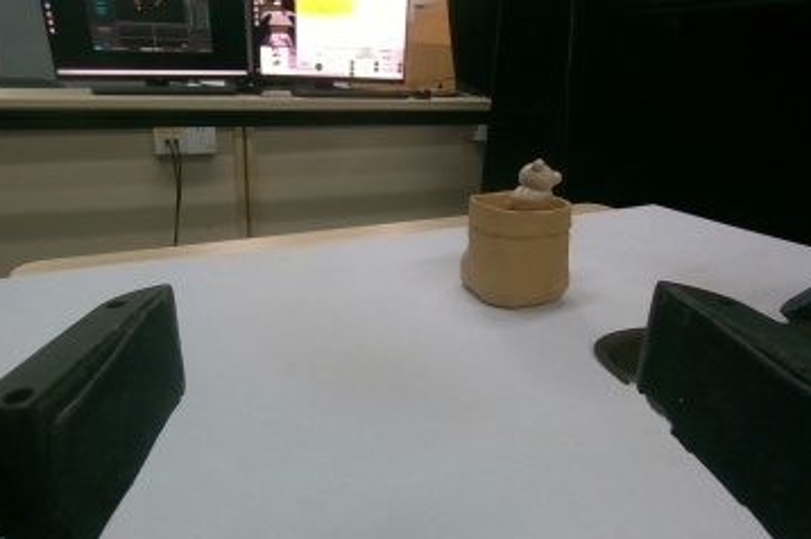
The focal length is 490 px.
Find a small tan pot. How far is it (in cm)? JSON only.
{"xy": [517, 247], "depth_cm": 36.7}
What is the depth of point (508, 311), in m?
0.383
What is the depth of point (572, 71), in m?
1.324
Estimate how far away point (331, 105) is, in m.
1.523
